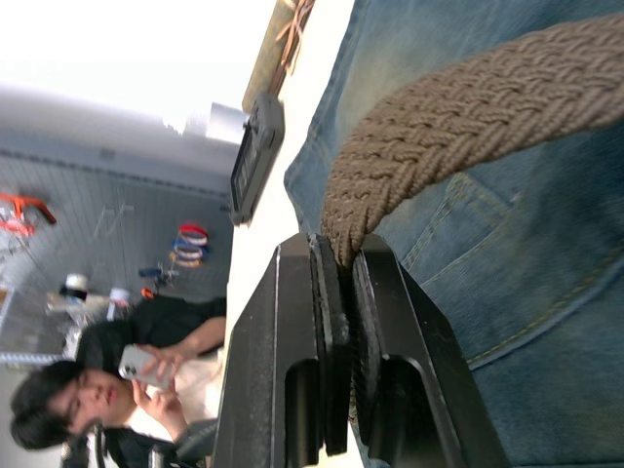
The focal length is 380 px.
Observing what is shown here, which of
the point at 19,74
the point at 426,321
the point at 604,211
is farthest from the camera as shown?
the point at 19,74

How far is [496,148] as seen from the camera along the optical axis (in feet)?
0.210

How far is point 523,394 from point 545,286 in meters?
0.037

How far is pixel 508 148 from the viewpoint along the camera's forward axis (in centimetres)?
6.4

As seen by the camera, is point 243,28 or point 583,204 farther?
point 243,28

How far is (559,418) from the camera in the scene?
4.47 inches

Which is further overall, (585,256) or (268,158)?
(268,158)

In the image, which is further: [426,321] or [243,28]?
[243,28]

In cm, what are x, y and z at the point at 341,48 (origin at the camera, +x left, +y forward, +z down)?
(-2.9, 37.8, -17.7)

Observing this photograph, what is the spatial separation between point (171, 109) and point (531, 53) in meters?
0.902

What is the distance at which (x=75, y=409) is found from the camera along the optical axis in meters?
0.875

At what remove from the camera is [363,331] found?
0.208ft

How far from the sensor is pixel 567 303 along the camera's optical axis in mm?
117

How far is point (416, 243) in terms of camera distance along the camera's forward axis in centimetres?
20.6

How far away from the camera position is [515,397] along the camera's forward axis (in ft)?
0.420

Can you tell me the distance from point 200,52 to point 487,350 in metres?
0.733

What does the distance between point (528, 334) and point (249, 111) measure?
752 millimetres

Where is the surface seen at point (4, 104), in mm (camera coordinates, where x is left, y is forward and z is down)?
(711, 867, -278)

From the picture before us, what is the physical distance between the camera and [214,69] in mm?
745

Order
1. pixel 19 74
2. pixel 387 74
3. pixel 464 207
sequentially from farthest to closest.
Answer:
pixel 19 74, pixel 387 74, pixel 464 207

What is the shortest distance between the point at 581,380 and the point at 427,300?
0.079 metres

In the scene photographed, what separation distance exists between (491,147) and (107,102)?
3.149ft

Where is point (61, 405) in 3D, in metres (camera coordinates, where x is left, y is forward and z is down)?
(0.583, 0.868, 0.419)
